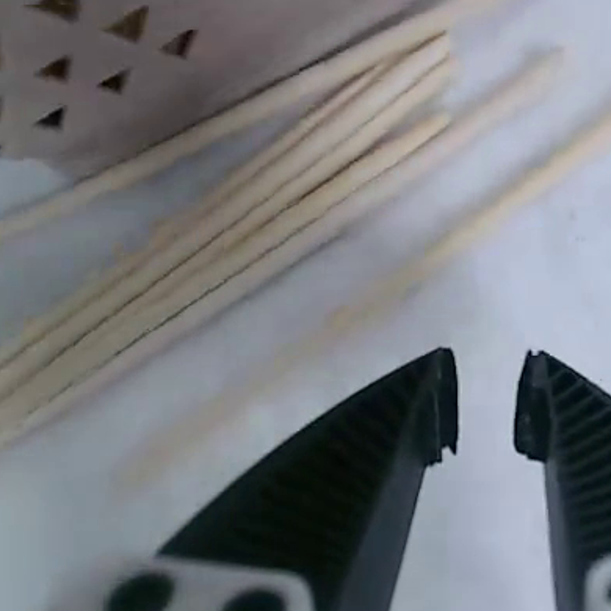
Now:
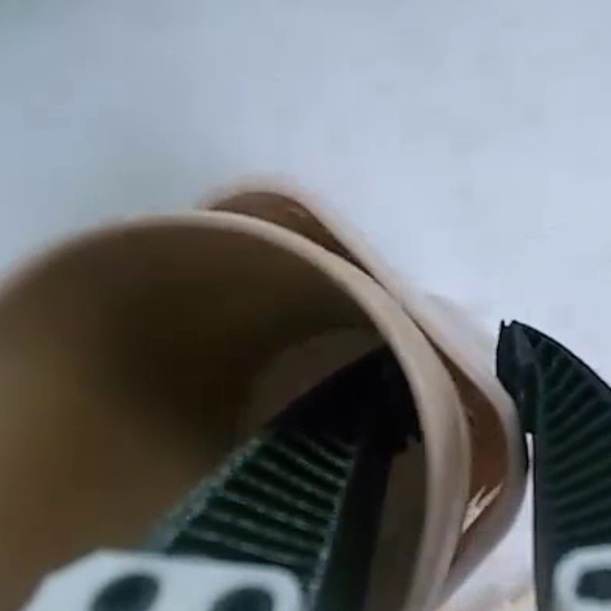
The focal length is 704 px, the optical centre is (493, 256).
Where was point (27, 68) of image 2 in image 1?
out of view
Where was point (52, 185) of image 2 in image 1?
out of view
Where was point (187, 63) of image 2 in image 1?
out of view
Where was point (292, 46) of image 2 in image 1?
out of view
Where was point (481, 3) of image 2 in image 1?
out of view
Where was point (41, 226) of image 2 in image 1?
out of view
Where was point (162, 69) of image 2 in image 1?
out of view
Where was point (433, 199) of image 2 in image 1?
out of view
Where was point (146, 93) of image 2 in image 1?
out of view
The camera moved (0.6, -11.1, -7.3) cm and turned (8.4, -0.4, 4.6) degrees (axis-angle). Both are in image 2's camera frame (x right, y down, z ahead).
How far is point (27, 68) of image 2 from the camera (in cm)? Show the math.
In image 1: out of view, so can't triangulate
Estimated depth ≈ 28.2 cm
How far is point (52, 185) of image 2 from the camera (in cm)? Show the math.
In image 1: out of view, so can't triangulate
Estimated depth ≈ 27.6 cm
